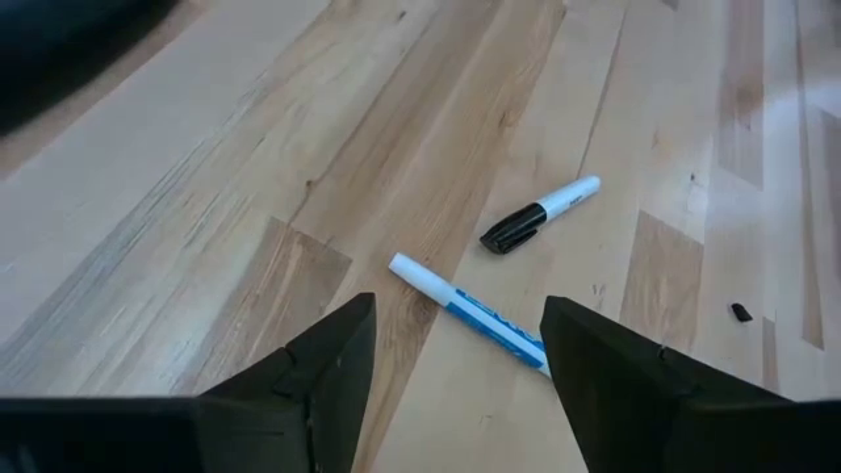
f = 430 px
<question>how much further does the gripper need to advance to be level with the black-capped white marker at x=515, y=229
Answer in inches.</question>
<answer>Approximately 4.0 inches.</answer>
<question>Along the approach direction, how far must the gripper still advance to reach the blue marker at x=465, y=308, in inches?</question>
<answer>Around 2.6 inches to go.</answer>
<question>Is my end effector aligned on the blue marker at x=465, y=308 inside 1 inch?</question>
<answer>No</answer>
